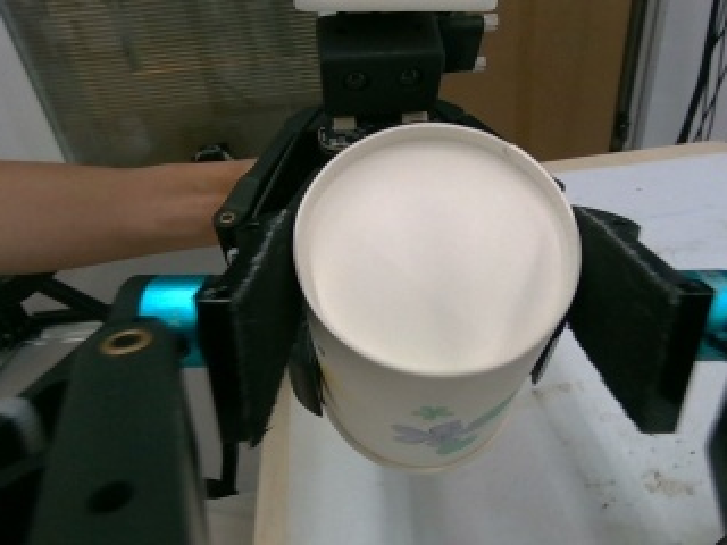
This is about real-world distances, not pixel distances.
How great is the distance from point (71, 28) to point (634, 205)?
217.8 centimetres

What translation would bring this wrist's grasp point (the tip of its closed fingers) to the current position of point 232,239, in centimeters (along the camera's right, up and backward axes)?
(-5.7, 1.7, -4.8)

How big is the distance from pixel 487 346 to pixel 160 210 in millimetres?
261

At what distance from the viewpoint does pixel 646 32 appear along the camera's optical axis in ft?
5.811

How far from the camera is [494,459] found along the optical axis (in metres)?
0.242

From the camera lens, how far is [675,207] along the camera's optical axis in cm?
45.1

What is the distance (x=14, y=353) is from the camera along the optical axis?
1436mm

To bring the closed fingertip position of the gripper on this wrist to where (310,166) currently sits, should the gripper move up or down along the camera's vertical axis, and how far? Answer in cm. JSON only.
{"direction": "up", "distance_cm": 4.5}

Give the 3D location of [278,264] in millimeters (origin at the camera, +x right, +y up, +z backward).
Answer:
(-15, 1, -91)

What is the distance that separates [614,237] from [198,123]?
7.588 ft

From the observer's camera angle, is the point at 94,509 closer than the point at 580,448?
Yes

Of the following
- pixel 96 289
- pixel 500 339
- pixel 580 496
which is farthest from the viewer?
pixel 96 289

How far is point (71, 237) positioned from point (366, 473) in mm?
230

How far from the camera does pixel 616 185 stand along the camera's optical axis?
0.509 m

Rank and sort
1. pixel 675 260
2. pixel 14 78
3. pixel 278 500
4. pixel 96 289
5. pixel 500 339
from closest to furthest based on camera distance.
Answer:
pixel 500 339 < pixel 278 500 < pixel 675 260 < pixel 96 289 < pixel 14 78

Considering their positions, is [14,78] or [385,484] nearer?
[385,484]

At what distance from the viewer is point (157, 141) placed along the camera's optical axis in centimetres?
219.1

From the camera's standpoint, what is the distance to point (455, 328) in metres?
0.087

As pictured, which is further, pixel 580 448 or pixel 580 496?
pixel 580 448

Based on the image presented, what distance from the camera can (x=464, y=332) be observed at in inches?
3.40

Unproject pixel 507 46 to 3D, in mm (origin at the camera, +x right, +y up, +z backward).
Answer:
(518, 809, -1731)

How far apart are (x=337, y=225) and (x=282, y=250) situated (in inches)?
0.49

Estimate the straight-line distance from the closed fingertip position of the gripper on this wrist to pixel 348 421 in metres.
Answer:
0.035

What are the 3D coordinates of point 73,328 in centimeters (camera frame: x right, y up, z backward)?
(-85.9, -16.6, -151.7)

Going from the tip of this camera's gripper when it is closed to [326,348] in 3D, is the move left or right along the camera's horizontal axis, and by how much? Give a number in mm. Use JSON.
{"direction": "left", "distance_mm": 23}

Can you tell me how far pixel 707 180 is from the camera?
1.626 ft

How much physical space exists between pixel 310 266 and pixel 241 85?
223.9 centimetres
